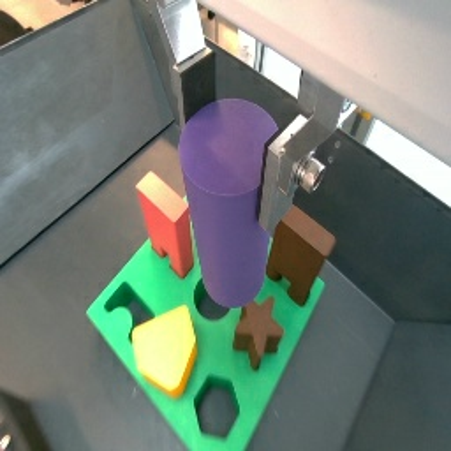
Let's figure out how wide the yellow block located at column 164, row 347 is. 6.2 cm
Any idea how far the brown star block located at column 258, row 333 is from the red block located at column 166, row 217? 13.9 cm
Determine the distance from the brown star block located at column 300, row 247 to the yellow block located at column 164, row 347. 16.8 cm
